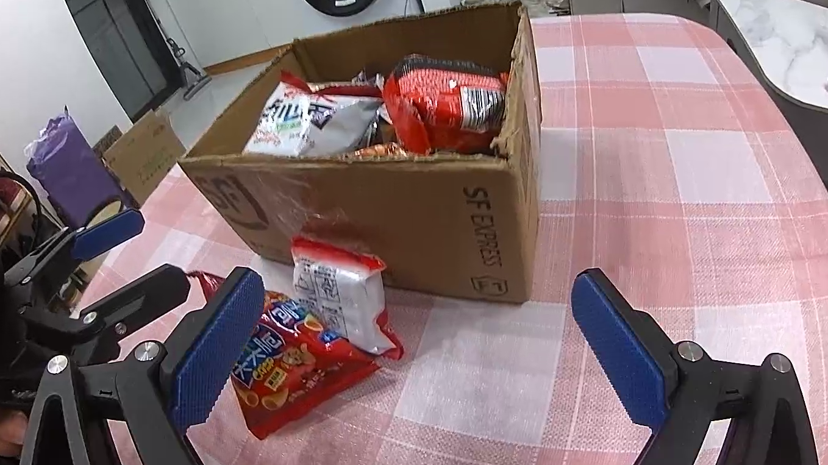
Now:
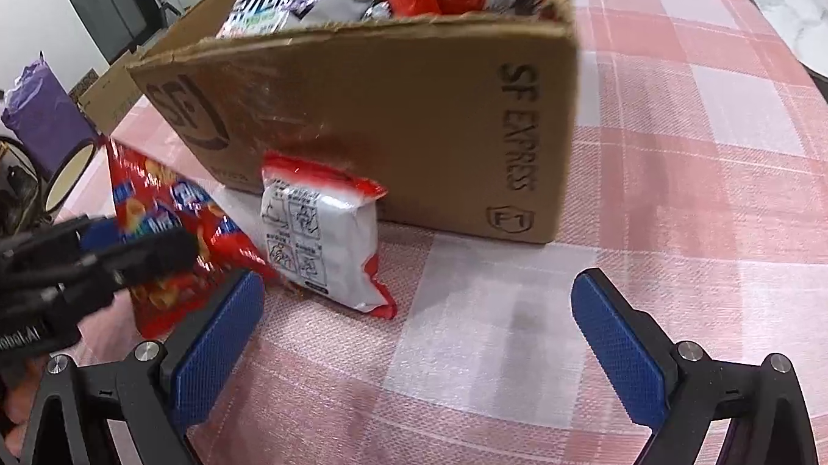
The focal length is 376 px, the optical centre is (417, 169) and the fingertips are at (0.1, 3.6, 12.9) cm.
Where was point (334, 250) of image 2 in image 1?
[351, 310]
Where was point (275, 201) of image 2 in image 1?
[304, 275]
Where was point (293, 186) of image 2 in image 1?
[317, 263]
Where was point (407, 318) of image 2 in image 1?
[412, 361]
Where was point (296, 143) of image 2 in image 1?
[319, 227]
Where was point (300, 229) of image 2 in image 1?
[325, 295]
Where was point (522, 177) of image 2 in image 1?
[492, 257]
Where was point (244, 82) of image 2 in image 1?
[281, 187]
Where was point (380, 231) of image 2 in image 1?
[388, 295]
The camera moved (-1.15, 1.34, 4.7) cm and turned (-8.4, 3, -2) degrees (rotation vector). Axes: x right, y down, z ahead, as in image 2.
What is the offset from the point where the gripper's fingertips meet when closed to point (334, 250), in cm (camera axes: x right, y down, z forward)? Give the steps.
Match in image 1: (351, 310)
Lens distortion: small
Without the rotation = (351, 310) rotated by (8.4, -3, 2) degrees = (330, 249)
Shift in x = 330 - 334 = -4 px, too small to triangulate
Depth ≈ 14.0 cm
Right of the camera = (x - centre x) · depth / focal length = (334 - 417) · 14.0 / 376 = -3.1 cm
Down from the camera = (y - centre y) · depth / focal length = (250 - 169) · 14.0 / 376 = 3.0 cm
Offset = (right, down, depth) - fingertips = (-3.1, 3.0, 14.0) - (0.1, 3.6, 12.9) = (-3.2, -0.6, 1.1) cm
Between the fingers? maybe
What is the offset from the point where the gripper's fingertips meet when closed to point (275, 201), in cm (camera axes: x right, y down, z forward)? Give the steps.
Match in image 1: (304, 275)
Lens distortion: too large to triangulate
Depth ≈ 14.5 cm
Right of the camera ≈ -5.8 cm
Down from the camera ≈ 1.3 cm
Offset = (right, down, depth) - fingertips = (-5.8, 1.3, 14.5) - (0.1, 3.6, 12.9) = (-5.9, -2.3, 1.6) cm
Between the fingers? no
